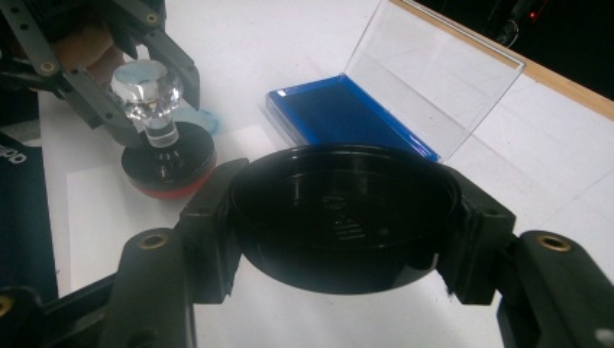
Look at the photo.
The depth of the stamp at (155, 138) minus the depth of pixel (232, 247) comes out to eight centimetres.
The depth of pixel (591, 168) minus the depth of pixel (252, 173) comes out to sixteen centimetres.
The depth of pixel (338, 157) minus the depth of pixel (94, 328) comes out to eight centimetres.
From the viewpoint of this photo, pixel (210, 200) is eight centimetres away.
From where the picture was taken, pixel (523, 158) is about twenty-seven centimetres away.
